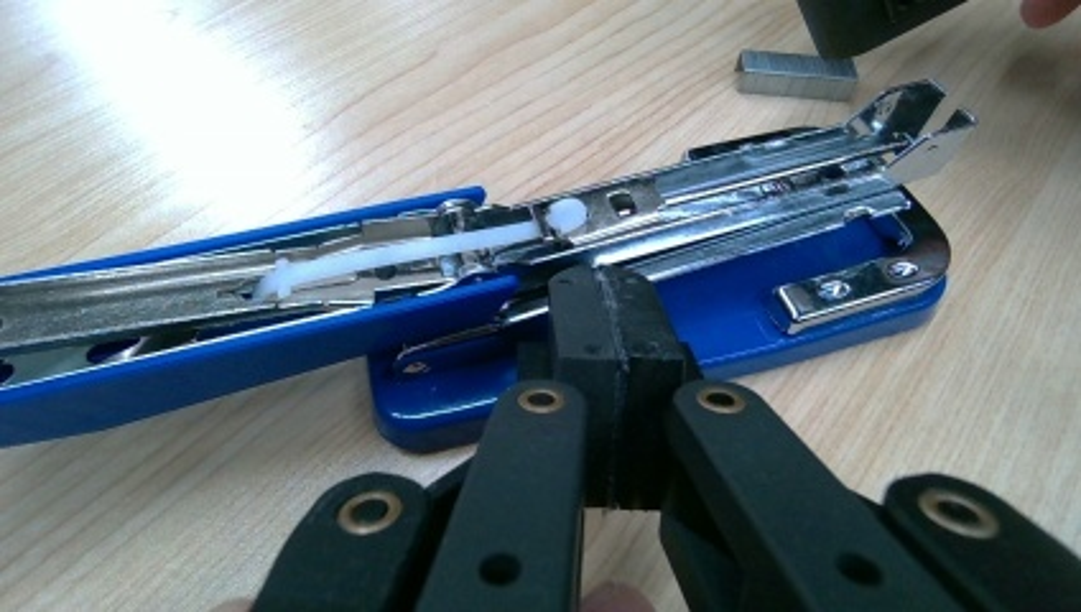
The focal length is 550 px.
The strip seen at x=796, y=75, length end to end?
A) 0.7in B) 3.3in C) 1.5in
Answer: C
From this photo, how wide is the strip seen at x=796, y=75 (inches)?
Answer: 0.5in
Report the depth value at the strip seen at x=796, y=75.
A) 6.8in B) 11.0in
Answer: A
